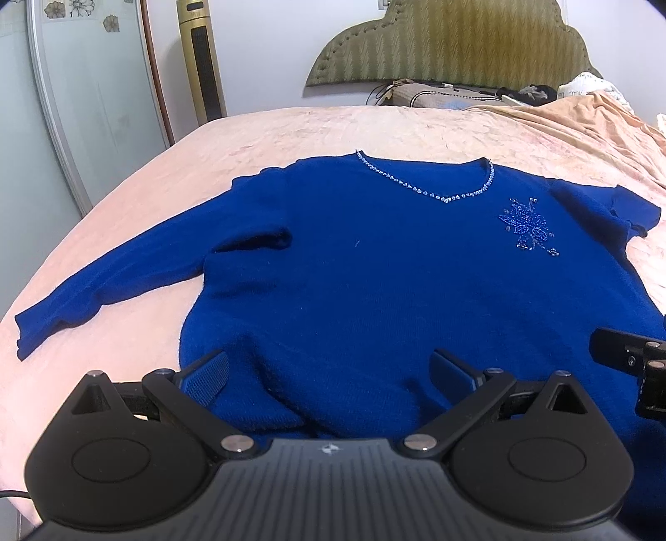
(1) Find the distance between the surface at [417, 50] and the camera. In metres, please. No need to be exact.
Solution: around 1.17 metres
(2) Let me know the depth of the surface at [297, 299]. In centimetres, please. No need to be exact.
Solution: around 22 centimetres
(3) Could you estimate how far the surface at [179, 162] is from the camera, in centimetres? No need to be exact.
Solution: around 49 centimetres
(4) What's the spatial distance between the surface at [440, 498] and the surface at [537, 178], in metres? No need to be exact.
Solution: around 0.47 metres
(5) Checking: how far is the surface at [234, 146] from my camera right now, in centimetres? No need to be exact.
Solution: around 52 centimetres
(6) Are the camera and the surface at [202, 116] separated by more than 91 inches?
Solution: no
